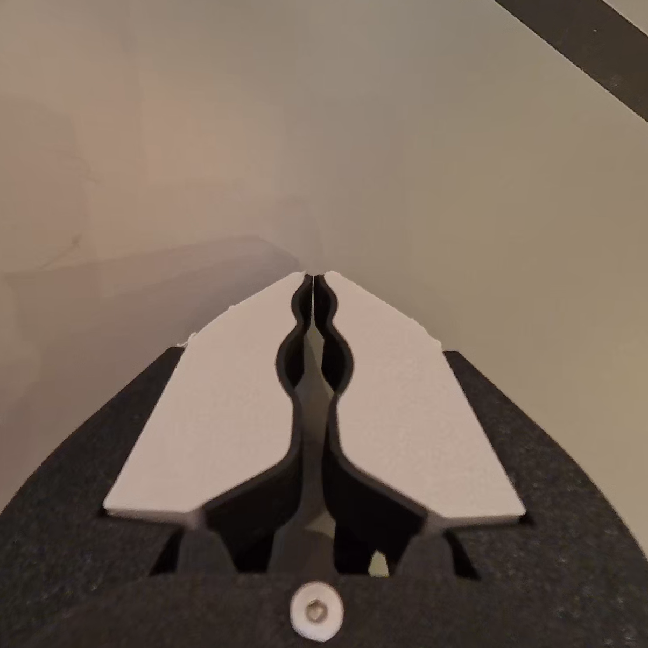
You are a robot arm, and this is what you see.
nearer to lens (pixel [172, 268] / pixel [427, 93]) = pixel [172, 268]
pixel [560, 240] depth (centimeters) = 18.0
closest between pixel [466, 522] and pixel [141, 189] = pixel [466, 522]
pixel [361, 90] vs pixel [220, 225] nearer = pixel [220, 225]
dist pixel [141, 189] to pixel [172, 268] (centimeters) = 3.1
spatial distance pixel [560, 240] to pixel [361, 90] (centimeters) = 10.2
